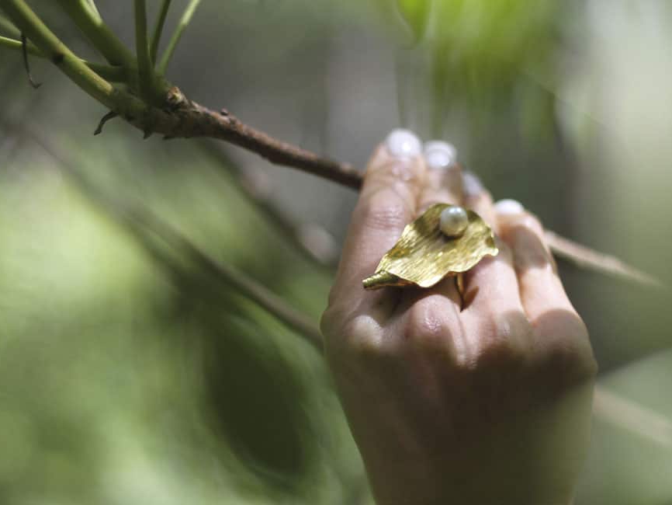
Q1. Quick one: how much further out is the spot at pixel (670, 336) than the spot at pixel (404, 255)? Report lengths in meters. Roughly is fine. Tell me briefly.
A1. Around 0.07m deeper.

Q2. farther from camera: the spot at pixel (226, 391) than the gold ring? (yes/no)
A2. Yes

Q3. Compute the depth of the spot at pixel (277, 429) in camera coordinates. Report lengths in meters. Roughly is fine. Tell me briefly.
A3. Roughly 0.33m from the viewpoint.

